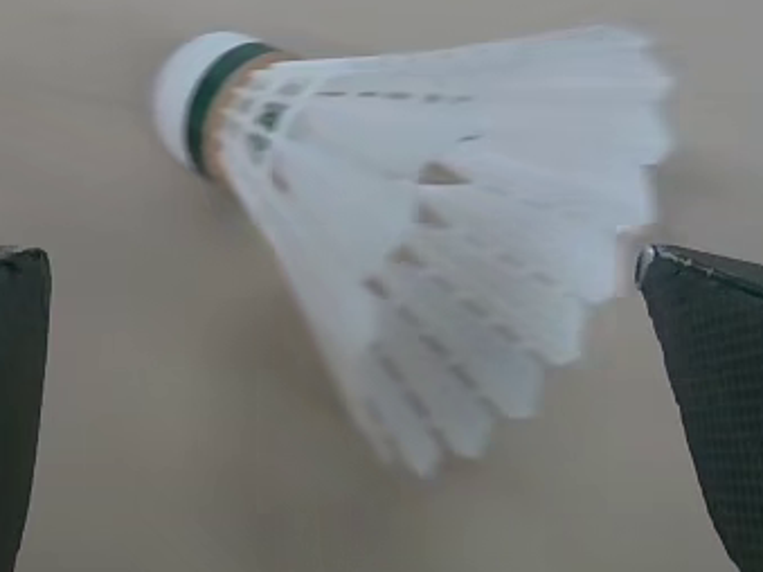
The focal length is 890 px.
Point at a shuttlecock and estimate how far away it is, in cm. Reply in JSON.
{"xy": [437, 212], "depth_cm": 13.3}
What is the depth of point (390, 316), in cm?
12.9
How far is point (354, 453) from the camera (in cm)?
13.5
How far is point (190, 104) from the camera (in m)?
0.157
